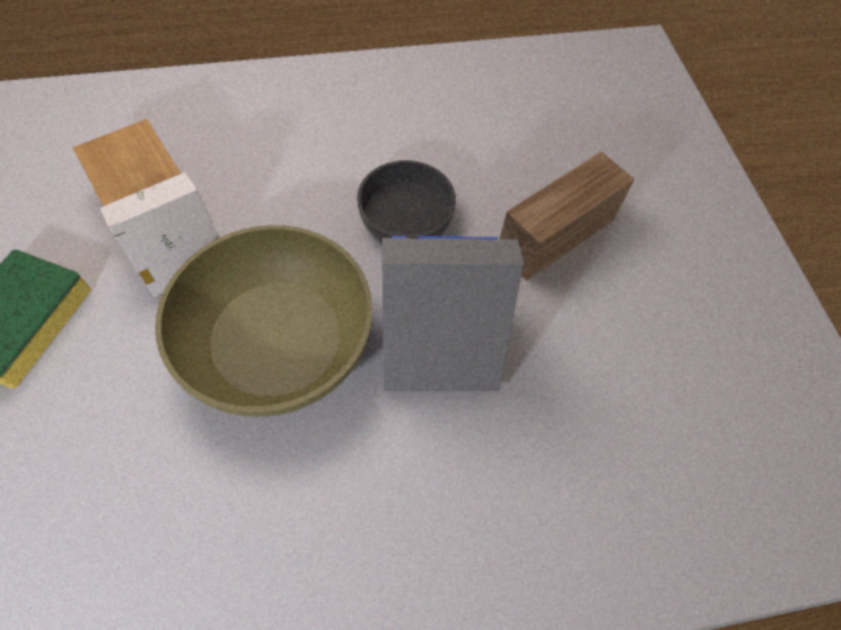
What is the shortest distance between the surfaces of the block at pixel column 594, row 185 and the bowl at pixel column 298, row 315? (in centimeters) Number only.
12.3
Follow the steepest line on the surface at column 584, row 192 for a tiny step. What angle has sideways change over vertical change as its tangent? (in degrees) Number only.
90
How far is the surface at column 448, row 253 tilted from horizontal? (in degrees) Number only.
18
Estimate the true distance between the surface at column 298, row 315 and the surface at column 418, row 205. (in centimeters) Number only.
14.9
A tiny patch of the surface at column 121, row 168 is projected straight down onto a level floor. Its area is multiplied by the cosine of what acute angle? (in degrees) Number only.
0
